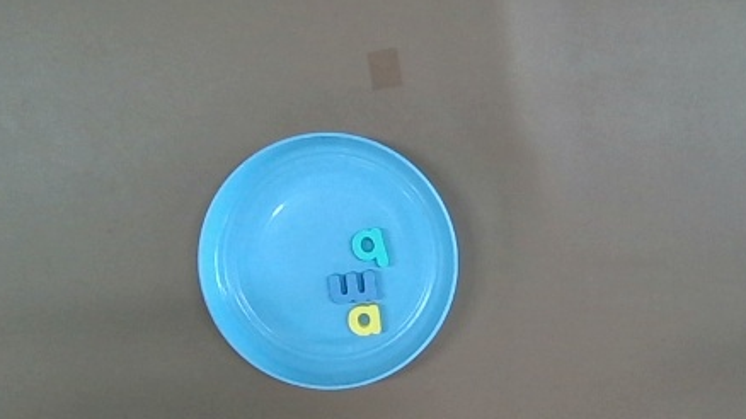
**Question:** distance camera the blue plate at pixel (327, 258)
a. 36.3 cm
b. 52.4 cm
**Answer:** b

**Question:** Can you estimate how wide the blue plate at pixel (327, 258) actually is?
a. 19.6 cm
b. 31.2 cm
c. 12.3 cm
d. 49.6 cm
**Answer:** a

